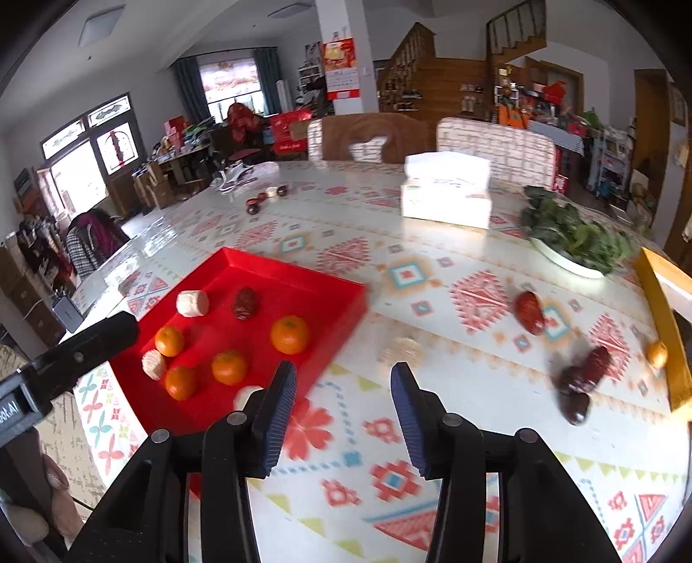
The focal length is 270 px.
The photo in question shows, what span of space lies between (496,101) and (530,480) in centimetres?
277.6

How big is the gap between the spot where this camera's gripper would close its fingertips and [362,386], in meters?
0.10

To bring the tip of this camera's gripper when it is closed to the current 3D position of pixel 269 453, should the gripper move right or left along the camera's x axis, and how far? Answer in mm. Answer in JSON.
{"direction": "left", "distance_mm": 23}

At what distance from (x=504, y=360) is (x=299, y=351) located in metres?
0.19

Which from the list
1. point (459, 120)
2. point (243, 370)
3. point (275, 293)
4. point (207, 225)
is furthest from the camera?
point (459, 120)

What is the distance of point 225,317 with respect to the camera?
295mm

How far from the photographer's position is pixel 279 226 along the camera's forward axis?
0.45 m

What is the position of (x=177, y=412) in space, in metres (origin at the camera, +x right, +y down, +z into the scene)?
(-0.162, 0.111, 0.207)

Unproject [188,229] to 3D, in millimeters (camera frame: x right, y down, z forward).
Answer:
(-362, -164, 536)

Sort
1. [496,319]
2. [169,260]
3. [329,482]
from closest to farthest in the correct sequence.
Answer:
1. [329,482]
2. [496,319]
3. [169,260]

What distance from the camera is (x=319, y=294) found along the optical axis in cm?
29.9

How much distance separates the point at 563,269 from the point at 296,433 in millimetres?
391

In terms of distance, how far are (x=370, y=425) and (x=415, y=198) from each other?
32.4 centimetres

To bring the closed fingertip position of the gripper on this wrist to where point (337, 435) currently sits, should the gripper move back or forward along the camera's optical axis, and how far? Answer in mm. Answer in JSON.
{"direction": "forward", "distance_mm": 57}

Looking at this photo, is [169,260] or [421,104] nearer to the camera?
[169,260]

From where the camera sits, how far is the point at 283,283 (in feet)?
1.06

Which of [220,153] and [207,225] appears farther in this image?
[220,153]

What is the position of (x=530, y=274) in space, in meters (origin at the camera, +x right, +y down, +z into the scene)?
(0.244, -0.032, 0.281)

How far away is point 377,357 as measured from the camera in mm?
235

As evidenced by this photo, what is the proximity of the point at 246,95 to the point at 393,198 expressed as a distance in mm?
6712

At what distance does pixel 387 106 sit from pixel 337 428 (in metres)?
3.64

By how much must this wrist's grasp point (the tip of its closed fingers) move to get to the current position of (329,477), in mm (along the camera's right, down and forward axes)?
(-10, 94, 33)

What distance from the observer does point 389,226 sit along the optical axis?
39.9 centimetres

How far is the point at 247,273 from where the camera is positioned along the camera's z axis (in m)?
0.35

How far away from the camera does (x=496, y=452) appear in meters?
0.06

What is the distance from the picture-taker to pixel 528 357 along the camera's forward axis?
203 mm
